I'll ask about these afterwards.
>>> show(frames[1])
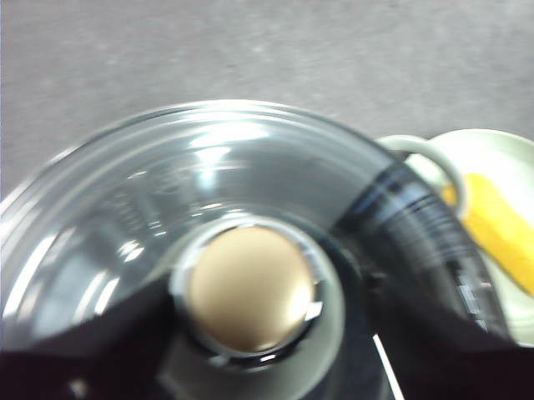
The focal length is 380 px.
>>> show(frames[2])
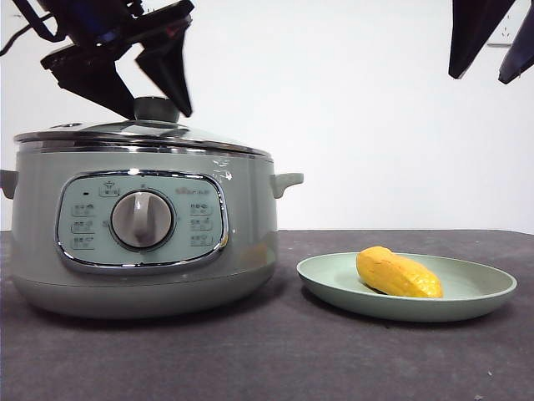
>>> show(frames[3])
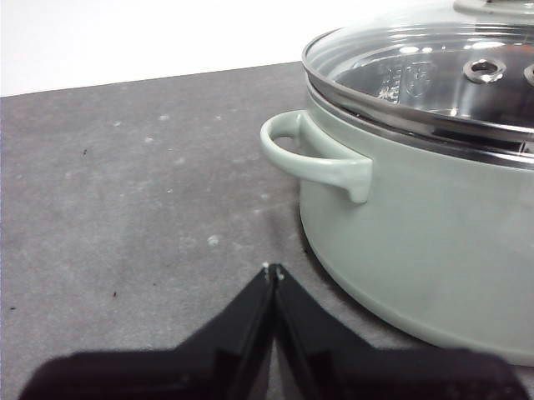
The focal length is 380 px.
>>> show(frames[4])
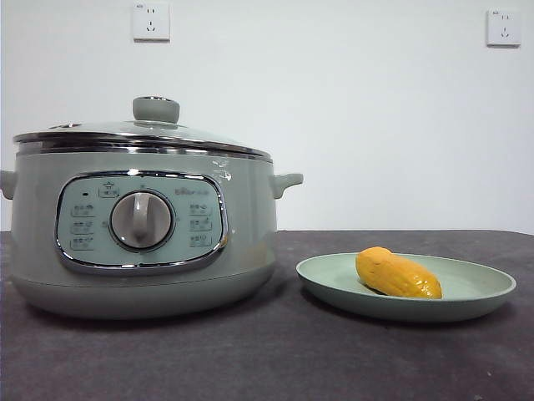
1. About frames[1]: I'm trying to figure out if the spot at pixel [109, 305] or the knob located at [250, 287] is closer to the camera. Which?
knob located at [250, 287]
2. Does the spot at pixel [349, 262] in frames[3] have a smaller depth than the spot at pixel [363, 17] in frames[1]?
Yes
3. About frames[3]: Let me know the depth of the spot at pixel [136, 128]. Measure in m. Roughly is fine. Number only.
0.53
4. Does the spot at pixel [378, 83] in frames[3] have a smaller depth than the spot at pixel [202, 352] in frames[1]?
No
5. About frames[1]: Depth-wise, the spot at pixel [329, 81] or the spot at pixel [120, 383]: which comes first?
spot at pixel [120, 383]
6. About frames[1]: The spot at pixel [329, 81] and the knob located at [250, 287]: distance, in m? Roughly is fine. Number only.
0.35
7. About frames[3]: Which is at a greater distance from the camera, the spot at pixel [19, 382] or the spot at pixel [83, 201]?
spot at pixel [83, 201]
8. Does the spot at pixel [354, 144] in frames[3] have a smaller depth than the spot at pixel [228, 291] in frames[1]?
No
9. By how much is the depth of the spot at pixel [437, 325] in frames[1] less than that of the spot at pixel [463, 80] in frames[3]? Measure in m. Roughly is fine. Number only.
0.23
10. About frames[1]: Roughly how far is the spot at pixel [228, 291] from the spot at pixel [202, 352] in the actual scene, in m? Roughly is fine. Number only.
0.02
